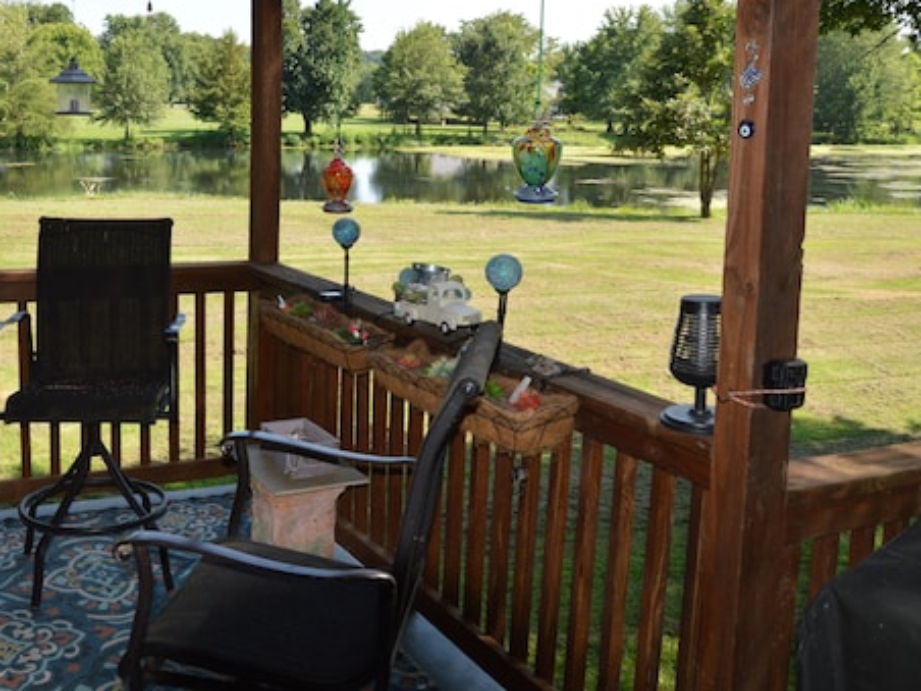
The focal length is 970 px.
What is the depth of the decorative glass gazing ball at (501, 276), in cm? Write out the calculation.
Edge pixels: (504, 252), (504, 294)
Actual size ≈ 11.0 cm
Size in the image = 294 - 252 = 42 px
Distance = focal length · actual size / size in the image = 970 · 11.0 / 42 = 254.0 cm
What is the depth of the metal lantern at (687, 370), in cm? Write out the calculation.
Edge pixels: (696, 294), (686, 431)
Actual size ≈ 26.7 cm
Size in the image = √((696 - 686)² + (431 - 294)²) = 137 px
Distance = focal length · actual size / size in the image = 970 · 26.7 / 137 = 189.0 cm
